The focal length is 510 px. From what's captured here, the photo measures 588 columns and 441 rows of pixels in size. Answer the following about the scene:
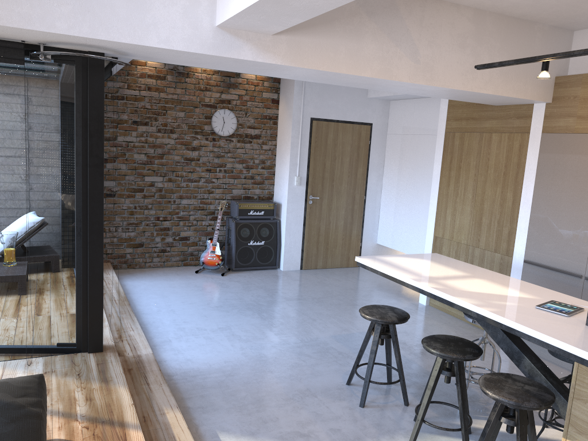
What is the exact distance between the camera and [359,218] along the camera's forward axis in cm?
751

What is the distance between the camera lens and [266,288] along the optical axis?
20.4ft

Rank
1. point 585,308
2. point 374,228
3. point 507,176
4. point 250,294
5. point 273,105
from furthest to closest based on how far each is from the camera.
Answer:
1. point 374,228
2. point 273,105
3. point 250,294
4. point 507,176
5. point 585,308

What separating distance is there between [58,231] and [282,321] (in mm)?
2373

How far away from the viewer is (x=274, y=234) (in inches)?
280

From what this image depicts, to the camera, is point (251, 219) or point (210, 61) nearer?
point (210, 61)

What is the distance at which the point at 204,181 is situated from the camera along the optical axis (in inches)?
272

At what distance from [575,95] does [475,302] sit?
7.74ft

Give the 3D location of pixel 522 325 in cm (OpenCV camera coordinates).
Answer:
(117, 50, 262)

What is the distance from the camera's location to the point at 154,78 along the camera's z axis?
21.0 ft

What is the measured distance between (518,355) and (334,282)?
3.72m

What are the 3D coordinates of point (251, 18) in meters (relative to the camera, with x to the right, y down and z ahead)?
(-0.24, -1.17, 2.84)

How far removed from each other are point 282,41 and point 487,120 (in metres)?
2.69

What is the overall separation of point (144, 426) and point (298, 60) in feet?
8.03

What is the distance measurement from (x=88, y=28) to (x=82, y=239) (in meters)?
1.38

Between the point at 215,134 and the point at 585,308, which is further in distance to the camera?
the point at 215,134

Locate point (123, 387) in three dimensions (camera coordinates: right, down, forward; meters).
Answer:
(-1.05, 0.98, 3.14)

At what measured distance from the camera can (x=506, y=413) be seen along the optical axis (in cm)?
256

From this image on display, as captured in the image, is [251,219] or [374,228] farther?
[374,228]

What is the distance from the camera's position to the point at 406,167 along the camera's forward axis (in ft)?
23.2

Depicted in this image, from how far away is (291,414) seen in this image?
335 cm

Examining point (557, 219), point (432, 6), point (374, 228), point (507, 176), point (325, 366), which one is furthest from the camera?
point (374, 228)

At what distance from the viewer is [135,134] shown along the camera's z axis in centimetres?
641
